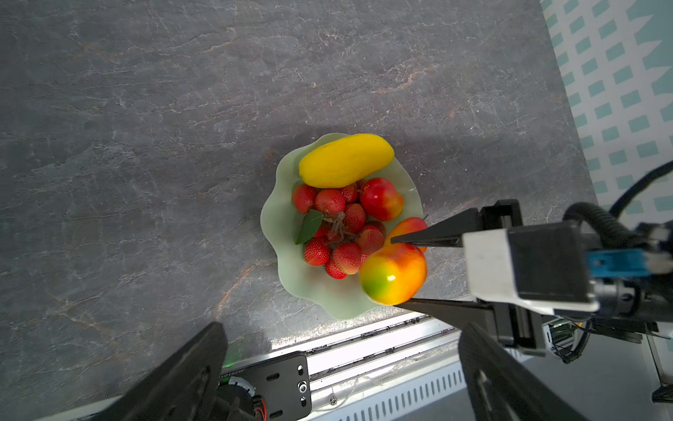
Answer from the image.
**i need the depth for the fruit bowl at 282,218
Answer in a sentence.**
It's roughly 0.299 m from the lens.

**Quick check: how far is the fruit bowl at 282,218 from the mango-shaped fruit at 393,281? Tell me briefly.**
~0.166 m

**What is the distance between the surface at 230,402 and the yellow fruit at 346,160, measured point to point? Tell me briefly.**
About 0.238 m, straight-line.

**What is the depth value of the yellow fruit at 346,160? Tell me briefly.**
Depth: 0.283 m.

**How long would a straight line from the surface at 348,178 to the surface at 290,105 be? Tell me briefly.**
Around 0.174 m, point to point.

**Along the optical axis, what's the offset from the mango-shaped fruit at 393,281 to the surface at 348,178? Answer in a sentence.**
The gap is 0.107 m.

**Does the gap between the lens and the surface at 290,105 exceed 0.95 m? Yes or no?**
no

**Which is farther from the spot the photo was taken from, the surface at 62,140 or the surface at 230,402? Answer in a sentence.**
I think the surface at 62,140.

